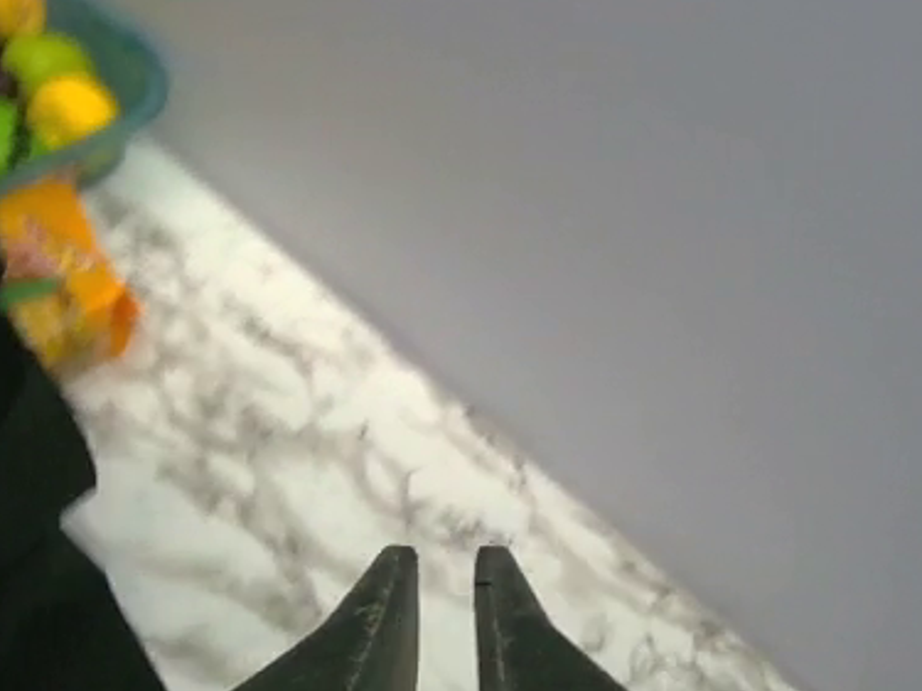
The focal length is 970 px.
<question>What's the depth of the orange packet in this frame?
(a) 25.3 inches
(b) 84.3 inches
(c) 13.9 inches
(d) 46.2 inches</question>
<answer>a</answer>
<question>Tell me the actual length of the orange packet.
(a) 9.4 inches
(b) 5.1 inches</question>
<answer>b</answer>
<question>will need to grip the orange packet, how wide is it
(a) 6.5 inches
(b) 29.6 inches
(c) 3.1 inches
(d) 13.9 inches</question>
<answer>c</answer>
